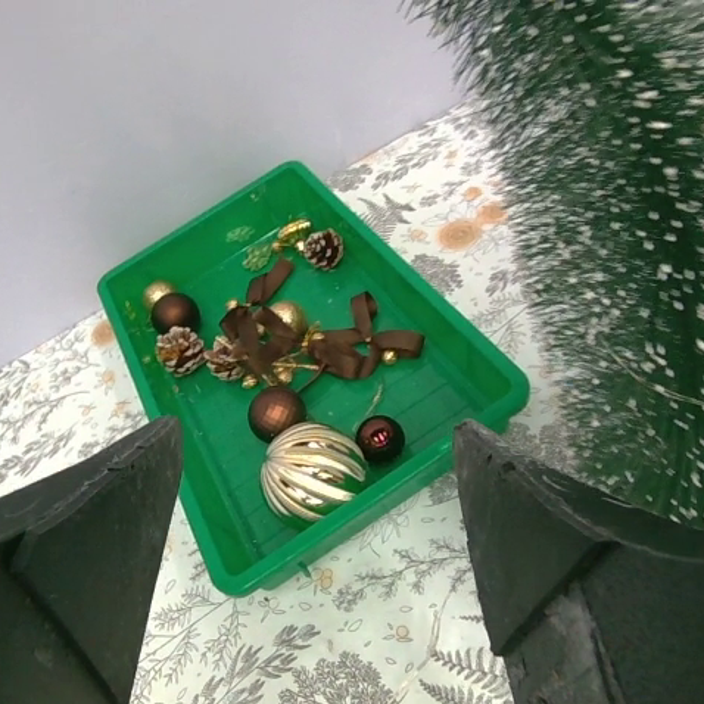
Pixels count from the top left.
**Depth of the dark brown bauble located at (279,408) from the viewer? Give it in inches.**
17.8 inches

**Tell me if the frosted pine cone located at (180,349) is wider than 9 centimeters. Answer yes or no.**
no

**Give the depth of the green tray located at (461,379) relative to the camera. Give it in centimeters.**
46.0 centimeters

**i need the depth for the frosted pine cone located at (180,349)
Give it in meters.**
0.526 meters

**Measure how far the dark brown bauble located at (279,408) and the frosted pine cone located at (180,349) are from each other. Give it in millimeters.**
130 millimeters

